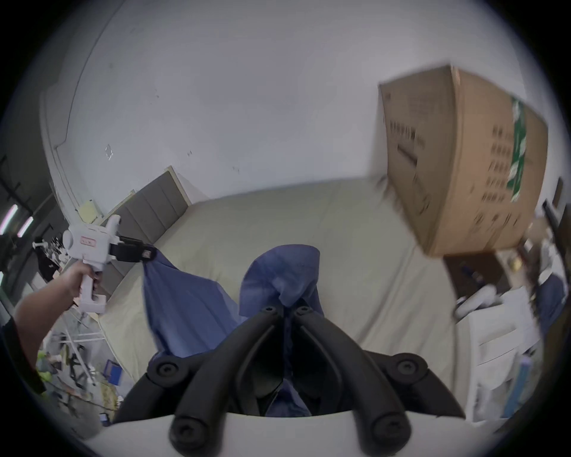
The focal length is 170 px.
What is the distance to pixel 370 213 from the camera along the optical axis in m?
0.615

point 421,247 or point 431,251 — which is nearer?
point 431,251

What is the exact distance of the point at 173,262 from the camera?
2.317 feet

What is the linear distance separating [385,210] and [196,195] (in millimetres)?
1358

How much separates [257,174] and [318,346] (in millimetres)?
1088

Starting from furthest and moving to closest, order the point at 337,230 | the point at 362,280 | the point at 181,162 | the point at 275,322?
the point at 181,162
the point at 337,230
the point at 362,280
the point at 275,322

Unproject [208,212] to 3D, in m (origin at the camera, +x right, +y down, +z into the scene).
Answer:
(-0.511, -0.108, 1.052)

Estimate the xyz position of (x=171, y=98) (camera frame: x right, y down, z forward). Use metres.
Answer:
(-0.796, -0.910, 0.764)

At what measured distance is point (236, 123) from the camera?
2.803 feet

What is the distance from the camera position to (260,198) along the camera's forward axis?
0.984m

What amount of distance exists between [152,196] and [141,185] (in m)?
0.776

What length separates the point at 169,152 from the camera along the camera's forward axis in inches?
41.92

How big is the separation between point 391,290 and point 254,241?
51.0 centimetres

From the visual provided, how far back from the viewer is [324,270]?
0.473m

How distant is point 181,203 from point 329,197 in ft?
3.863

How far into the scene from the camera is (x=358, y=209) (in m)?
0.657

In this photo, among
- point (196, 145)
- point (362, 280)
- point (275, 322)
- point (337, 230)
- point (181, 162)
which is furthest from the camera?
point (181, 162)

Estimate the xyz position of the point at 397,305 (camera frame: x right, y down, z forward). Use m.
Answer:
(0.272, 0.186, 0.325)

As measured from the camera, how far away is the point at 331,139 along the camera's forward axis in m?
0.806

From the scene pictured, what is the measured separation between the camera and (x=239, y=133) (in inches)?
35.10

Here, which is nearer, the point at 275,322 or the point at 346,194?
the point at 275,322

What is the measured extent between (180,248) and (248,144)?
0.719 meters

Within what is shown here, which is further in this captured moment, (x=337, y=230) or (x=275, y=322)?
(x=337, y=230)
